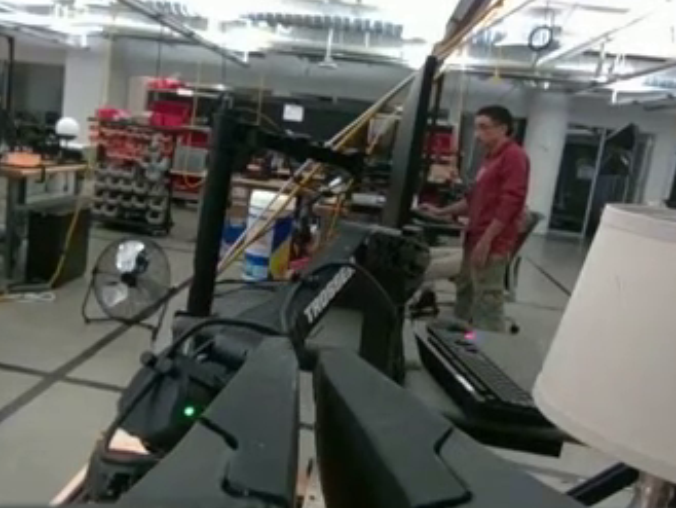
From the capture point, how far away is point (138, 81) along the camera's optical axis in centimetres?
494.9

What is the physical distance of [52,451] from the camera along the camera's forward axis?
7.178ft

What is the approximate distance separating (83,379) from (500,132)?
2.581 m

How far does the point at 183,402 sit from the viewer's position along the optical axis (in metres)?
0.485

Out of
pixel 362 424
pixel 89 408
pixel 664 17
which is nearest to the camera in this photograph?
pixel 362 424

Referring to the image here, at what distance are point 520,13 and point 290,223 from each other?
3979mm

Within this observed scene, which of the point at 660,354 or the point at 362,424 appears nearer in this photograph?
the point at 362,424

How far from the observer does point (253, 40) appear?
486.4 cm

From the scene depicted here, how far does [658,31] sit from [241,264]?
428.6 cm

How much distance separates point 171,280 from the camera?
374.3 centimetres

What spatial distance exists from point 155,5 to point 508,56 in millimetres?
2589

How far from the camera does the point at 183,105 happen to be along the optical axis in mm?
4999

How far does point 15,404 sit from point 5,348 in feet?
1.846

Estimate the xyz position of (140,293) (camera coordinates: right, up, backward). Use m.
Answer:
(-1.082, -0.213, -3.538)

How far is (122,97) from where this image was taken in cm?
498.5

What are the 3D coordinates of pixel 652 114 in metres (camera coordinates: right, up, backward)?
(2.145, 0.966, -4.887)

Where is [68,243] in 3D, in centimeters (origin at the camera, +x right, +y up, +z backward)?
(-167.0, 6.5, -395.1)

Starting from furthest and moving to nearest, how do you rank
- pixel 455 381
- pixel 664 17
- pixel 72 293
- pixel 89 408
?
pixel 664 17
pixel 72 293
pixel 89 408
pixel 455 381

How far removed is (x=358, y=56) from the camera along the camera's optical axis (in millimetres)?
4859

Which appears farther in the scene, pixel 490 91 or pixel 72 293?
pixel 490 91

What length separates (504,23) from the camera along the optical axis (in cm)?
487.1

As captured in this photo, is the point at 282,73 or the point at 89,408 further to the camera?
the point at 282,73

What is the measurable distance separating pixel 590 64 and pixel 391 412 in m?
5.293
